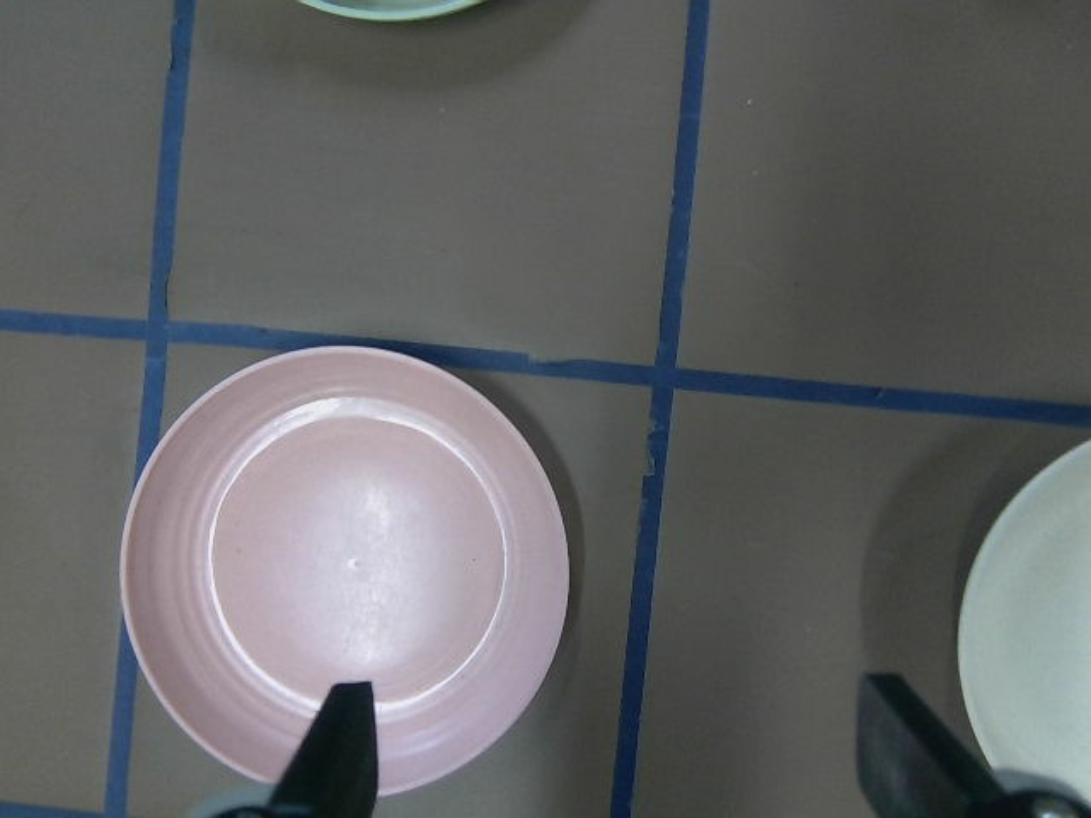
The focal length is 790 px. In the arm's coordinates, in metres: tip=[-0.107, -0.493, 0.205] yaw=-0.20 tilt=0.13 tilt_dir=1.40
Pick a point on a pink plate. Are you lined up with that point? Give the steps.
Pink plate: at (343, 518)
Where the gripper would land: (582, 539)
Offset right in the image ≈ -0.115 m
Offset up in the image ≈ 0.012 m
Image right, in the arm's axes = (cos(yaw), sin(yaw)) = (cos(-0.20), sin(-0.20)) = (0.980, -0.199)
Image up, in the arm's axes = (-sin(yaw), cos(yaw)) = (0.199, 0.980)
Move = offset right × image right + offset up × image up = -0.115 × (0.980, -0.199) + 0.012 × (0.199, 0.980) = (-0.110, 0.035) m
New position = tip + move = (-0.107, -0.493) + (-0.110, 0.035) = (-0.217, -0.458) m
Distance to move = √((-0.110)² + 0.035²) = 0.115 m
Lined up (within 0.02 m)? 0.115 ≥ 0.02, so no
